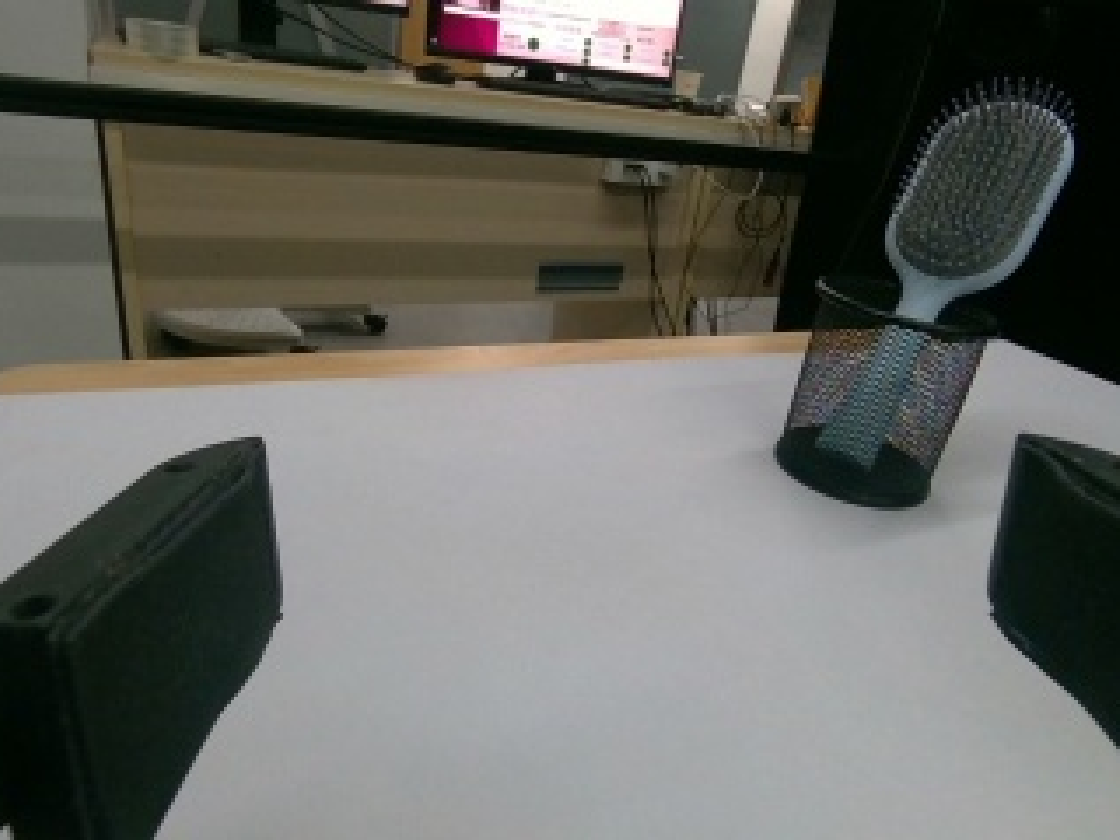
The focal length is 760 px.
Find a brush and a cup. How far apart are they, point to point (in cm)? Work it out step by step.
Brush: at (995, 159), depth ≈ 38.3 cm
Cup: at (887, 365), depth ≈ 36.4 cm
Difference across the image ≈ 12.4 cm
Depth difference = 38.3 − 36.4 = 1.9 cm
Total distance = √(difference across the image² + depth difference²) = √(12.4² + 1.9²) = 12.5 cm
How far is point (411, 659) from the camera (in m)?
0.25
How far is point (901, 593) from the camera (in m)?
0.32
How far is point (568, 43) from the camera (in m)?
1.72
